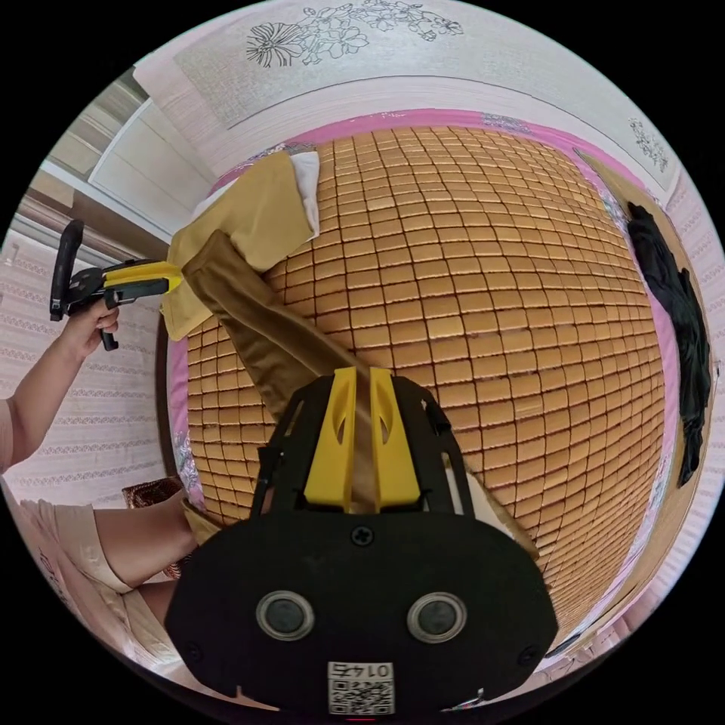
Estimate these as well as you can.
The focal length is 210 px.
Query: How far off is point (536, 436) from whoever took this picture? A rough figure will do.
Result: Approx. 8 inches.
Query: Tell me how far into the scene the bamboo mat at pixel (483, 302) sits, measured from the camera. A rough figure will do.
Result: Approx. 9 inches.
